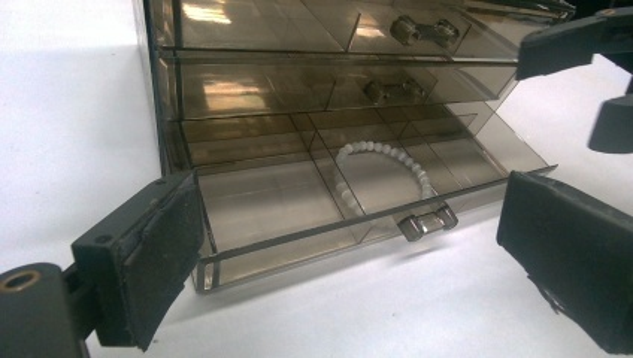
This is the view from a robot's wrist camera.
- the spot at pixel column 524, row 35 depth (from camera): 19 centimeters.
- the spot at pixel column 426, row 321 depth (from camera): 15 centimeters.
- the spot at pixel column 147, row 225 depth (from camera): 7 centimeters.
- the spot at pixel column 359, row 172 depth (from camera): 20 centimeters.
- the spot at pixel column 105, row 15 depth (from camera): 25 centimeters.
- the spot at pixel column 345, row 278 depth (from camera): 15 centimeters.
